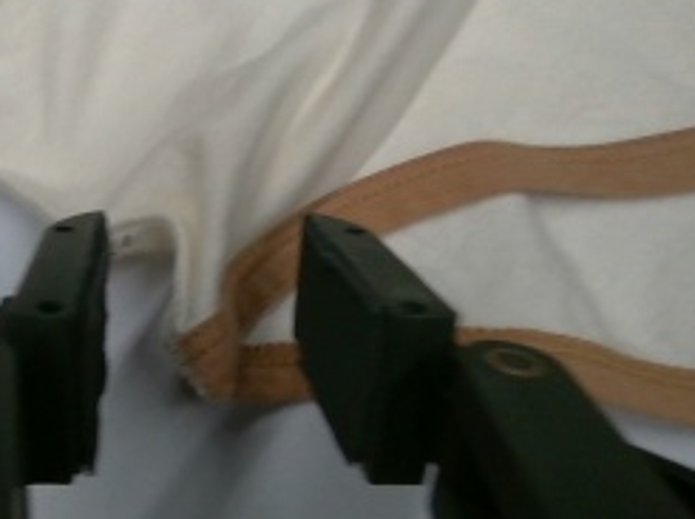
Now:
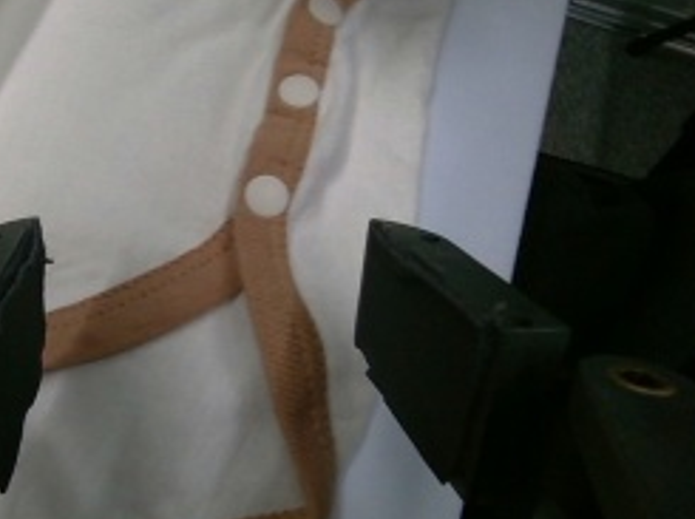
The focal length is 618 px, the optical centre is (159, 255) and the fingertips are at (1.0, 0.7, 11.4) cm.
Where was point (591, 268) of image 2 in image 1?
out of view
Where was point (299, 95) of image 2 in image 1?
out of view
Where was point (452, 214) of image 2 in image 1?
out of view
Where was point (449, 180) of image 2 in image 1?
out of view
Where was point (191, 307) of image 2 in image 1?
out of view
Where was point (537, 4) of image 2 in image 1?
out of view
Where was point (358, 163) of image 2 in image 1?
out of view
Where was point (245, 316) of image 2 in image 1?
out of view
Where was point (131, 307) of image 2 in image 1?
[669, 158]
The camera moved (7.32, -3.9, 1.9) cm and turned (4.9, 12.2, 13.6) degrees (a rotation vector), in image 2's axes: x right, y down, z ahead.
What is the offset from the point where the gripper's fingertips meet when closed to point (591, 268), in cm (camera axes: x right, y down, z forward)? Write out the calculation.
Match in image 1: out of view, so can't triangulate
Estimated depth ~ 23.4 cm
Right of the camera = (x - centre x) * depth / focal length = (591 - 159) * 23.4 / 618 = 16.4 cm
Down from the camera = (y - centre y) * depth / focal length = (268 - 255) * 23.4 / 618 = 0.5 cm
Offset = (right, down, depth) - fingertips = (16.4, 0.5, 23.4) - (1.0, 0.7, 11.4) = (15.4, -0.2, 12.0) cm
Is that point where the fingertips would close? no
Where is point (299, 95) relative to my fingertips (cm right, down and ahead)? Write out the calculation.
Match in image 1: out of view, so can't triangulate
Estimated depth ~ 14.6 cm
Right of the camera = (x - centre x) * depth / focal length = (299 - 159) * 14.6 / 618 = 3.3 cm
Down from the camera = (y - centre y) * depth / focal length = (95 - 255) * 14.6 / 618 = -3.8 cm
Offset = (right, down, depth) - fingertips = (3.3, -3.8, 14.6) - (1.0, 0.7, 11.4) = (2.3, -4.5, 3.2) cm
Is that point where the fingertips would close? no
